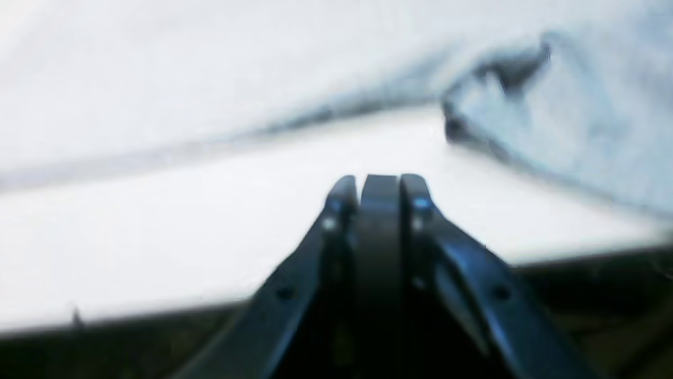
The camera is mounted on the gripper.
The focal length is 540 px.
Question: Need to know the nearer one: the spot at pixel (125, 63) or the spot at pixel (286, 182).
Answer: The spot at pixel (286, 182)

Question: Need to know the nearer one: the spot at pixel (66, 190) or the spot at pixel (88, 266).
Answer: The spot at pixel (88, 266)

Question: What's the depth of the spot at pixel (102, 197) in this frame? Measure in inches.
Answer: ~12.3 inches

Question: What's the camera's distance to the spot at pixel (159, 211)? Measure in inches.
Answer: ~11.5 inches

